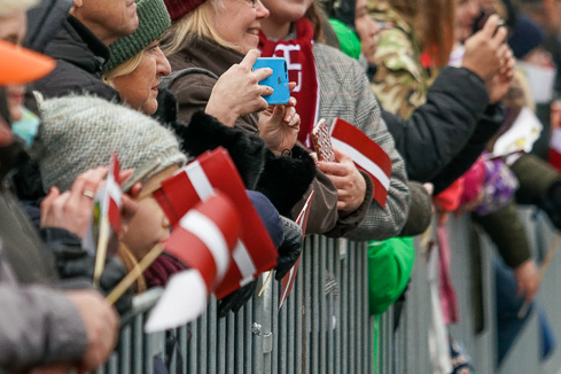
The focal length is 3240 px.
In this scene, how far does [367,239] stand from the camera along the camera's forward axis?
934 centimetres

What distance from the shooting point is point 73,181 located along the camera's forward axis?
276 inches

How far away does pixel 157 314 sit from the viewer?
5767mm

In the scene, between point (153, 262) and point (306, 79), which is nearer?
point (153, 262)

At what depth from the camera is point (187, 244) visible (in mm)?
6183

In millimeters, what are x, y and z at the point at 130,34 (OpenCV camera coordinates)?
(-391, -396, 8446)

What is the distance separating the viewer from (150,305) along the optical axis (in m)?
6.44

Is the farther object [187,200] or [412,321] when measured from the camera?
[412,321]

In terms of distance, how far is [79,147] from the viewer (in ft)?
23.2

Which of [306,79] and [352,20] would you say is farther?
[352,20]

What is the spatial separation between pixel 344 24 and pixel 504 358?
8.65 feet

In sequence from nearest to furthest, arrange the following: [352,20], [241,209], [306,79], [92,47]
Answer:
[241,209], [92,47], [306,79], [352,20]

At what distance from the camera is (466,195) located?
12.6 metres

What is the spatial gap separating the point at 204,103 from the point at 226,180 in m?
2.14

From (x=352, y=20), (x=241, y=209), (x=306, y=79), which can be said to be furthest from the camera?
(x=352, y=20)

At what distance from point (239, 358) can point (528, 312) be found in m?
6.88

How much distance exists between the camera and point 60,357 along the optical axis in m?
5.39

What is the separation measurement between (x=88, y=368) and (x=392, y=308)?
4.66m

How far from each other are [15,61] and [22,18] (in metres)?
0.99

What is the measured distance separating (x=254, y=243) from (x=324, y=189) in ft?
5.70

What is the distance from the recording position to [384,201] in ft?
30.9

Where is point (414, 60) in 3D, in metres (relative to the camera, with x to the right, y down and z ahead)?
(0.52, -0.49, 12.47)

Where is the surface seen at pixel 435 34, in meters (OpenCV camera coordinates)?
(0.61, -0.60, 12.79)
